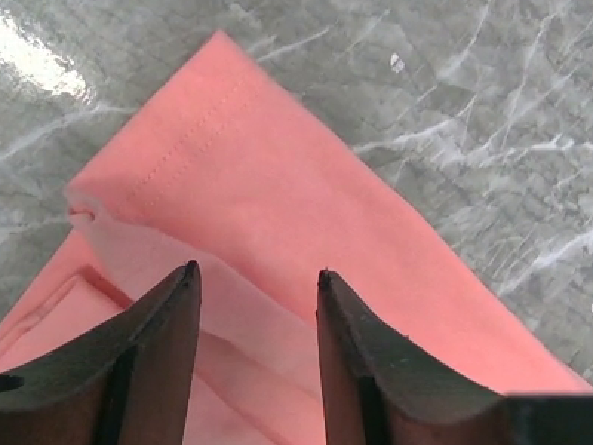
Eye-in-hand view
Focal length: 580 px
Compute the depth of the surface at [64, 238] in camera coordinates. (Unit: centimeters) Number only.

19.3

I'd like the distance from the camera to the surface at [186, 51]. (Unit: centimeters) Number only.

20.0

which is deeper the surface at [478, 27] or the surface at [292, 22]

surface at [478, 27]

Tell me how far it is between the surface at [64, 238] and the surface at [478, 27]. (Unit: centimeters) Number only.

18.9

Say the depth of the surface at [547, 77]. (Unit: centimeters) Number only.

27.0

